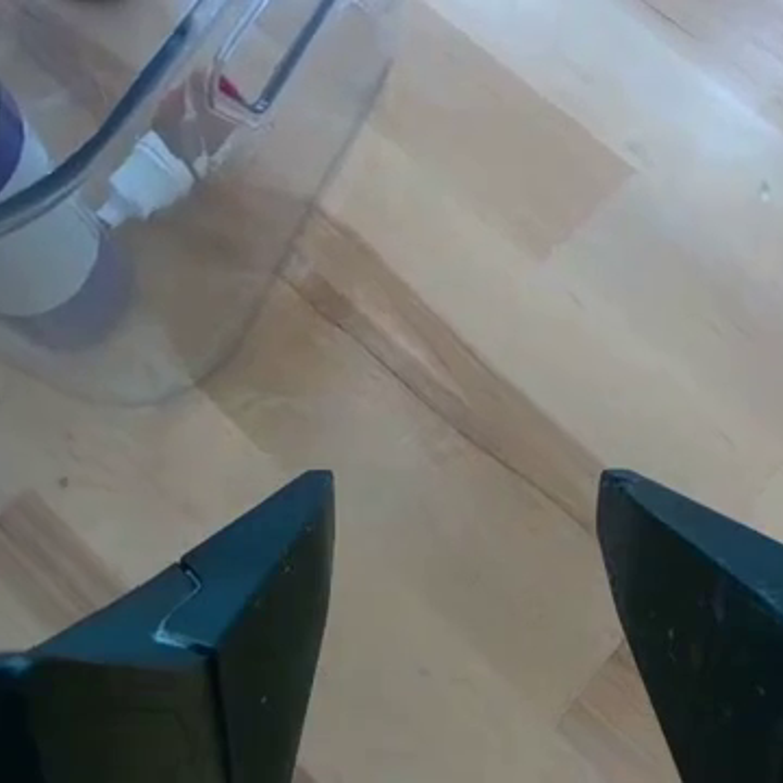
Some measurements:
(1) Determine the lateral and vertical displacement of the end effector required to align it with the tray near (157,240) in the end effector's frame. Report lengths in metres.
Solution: Shift 0.080 metres to the left and 0.026 metres up.
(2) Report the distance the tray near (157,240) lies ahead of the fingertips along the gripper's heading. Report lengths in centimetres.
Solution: I'd say 9.7 centimetres.
